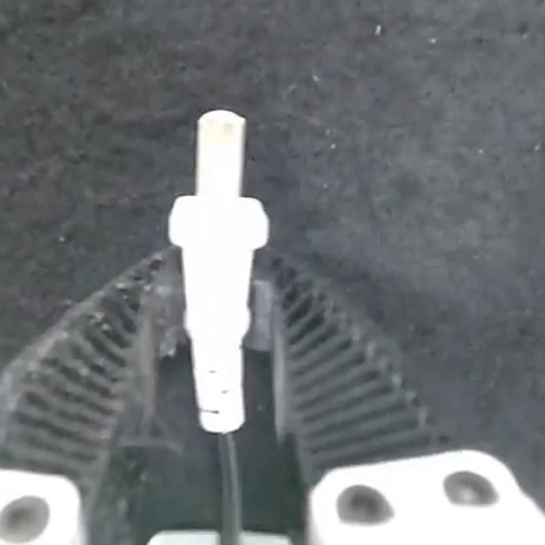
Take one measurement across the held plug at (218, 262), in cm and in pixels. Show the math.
Real span ≈ 5.6 cm
Edges: (218, 111), (218, 433)
Span in the image = 433 - 111 = 322 px
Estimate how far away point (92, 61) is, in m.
0.115
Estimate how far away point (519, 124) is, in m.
0.120
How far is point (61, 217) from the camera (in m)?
0.120
